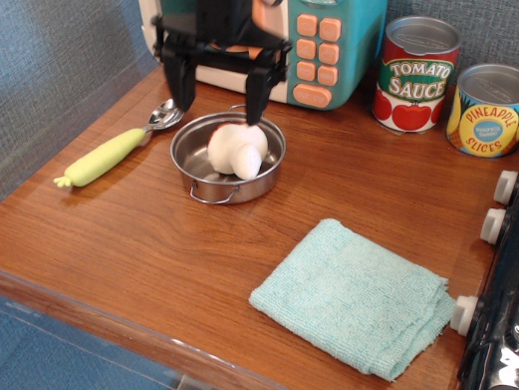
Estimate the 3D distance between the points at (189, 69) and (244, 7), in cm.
6.8
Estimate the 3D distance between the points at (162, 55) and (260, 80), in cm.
7.9
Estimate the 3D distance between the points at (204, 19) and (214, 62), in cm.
3.6
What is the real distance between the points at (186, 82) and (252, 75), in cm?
6.0
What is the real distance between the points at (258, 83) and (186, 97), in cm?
6.6
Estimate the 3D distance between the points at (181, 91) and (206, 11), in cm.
6.8
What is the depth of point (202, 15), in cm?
41.2
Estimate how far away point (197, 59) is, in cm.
44.5
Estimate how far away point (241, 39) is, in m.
0.42
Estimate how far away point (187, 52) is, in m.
0.44
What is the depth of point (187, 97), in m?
0.47
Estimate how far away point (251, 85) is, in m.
0.44
